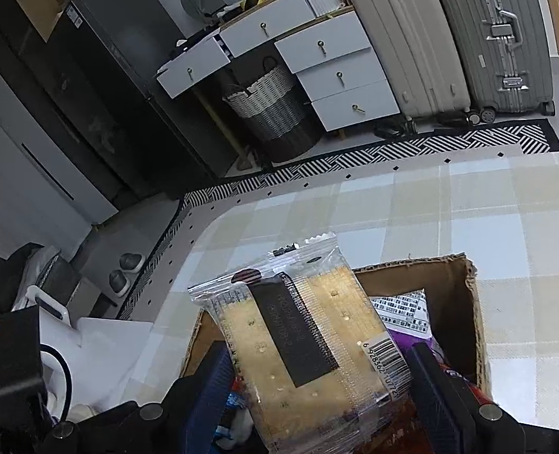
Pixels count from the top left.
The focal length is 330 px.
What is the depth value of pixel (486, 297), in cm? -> 24.0
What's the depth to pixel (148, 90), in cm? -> 165.1
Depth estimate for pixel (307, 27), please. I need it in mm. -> 1174
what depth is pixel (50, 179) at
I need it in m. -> 2.779
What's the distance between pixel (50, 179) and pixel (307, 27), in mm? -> 2971
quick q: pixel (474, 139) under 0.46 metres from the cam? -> No
